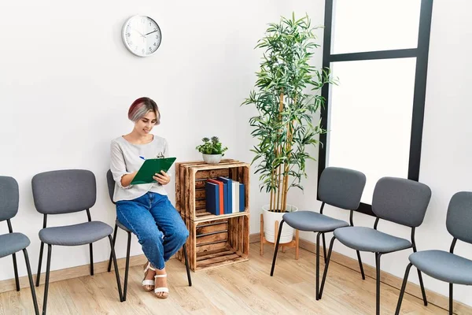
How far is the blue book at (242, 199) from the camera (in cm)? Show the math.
Edges: (242, 183), (242, 211)
Actual size: about 23.7 cm
Size in pixels = 211 - 183 = 28 px
Focal length: about 410 px
Depth = focal length * actual size / size in pixels = 410 * 23.7 / 28 = 347.0 cm
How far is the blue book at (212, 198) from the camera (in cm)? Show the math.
Edges: (212, 183), (212, 214)
Actual size: about 25.4 cm
Size in pixels = 214 - 183 = 31 px
Depth = focal length * actual size / size in pixels = 410 * 25.4 / 31 = 335.9 cm
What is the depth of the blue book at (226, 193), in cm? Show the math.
Edges: (224, 177), (231, 213)
Actual size: about 30.3 cm
Size in pixels = sqrt((231 - 224)^2 + (213 - 177)^2) = 37 px
Depth = focal length * actual size / size in pixels = 410 * 30.3 / 37 = 335.8 cm
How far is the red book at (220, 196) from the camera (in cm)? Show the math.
Edges: (209, 178), (223, 214)
Actual size: about 31.1 cm
Size in pixels = sqrt((223 - 209)^2 + (214 - 178)^2) = 39 px
Depth = focal length * actual size / size in pixels = 410 * 31.1 / 39 = 326.9 cm
